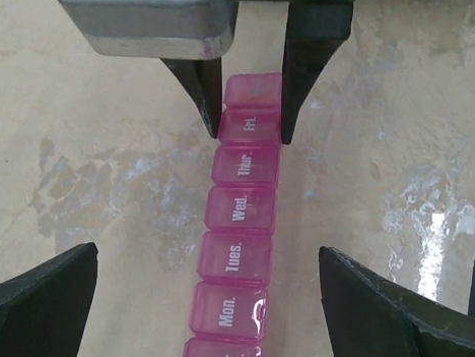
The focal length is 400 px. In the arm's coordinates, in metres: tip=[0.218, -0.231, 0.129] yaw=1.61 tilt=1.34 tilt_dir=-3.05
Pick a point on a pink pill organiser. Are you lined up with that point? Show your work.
Pink pill organiser: pixel (223, 355)
Going straight down, the gripper lands at: (237, 297)
Gap right in the picture ≈ -0.007 m
Gap up in the picture ≈ -0.028 m
Picture right, in the arm's axes = (cos(yaw), sin(yaw)) = (cos(1.61), sin(1.61)) = (-0.039, 0.999)
Picture up, in the arm's axes = (-sin(yaw), cos(yaw)) = (-0.999, -0.039)
Move = gap right × picture right + gap up × picture up = -0.007 × (-0.039, 0.999) + (-0.028) × (-0.999, -0.039) = (0.028, -0.006) m
Target = tip + move = (0.218, -0.231) + (0.028, -0.006) = (0.246, -0.237) m
Length of the move = √(0.028² + (-0.006)²) = 0.029 m
Lined up (within 0.02 m)? 0.029 ≥ 0.02, so no
